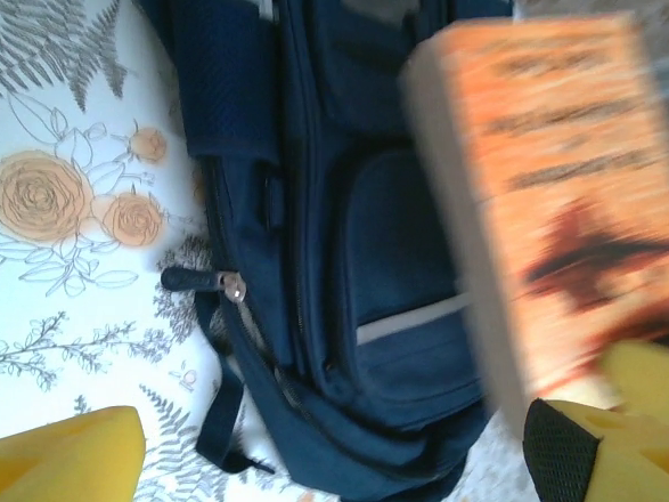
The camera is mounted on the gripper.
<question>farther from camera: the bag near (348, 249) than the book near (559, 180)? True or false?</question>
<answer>True</answer>
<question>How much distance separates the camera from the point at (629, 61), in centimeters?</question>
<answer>20.3 cm</answer>
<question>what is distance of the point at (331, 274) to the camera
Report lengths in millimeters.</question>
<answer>238 mm</answer>
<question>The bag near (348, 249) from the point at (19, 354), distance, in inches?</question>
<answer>6.2 in</answer>
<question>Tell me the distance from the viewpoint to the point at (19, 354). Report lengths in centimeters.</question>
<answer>18.5 cm</answer>
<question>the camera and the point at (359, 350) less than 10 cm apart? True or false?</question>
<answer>False</answer>
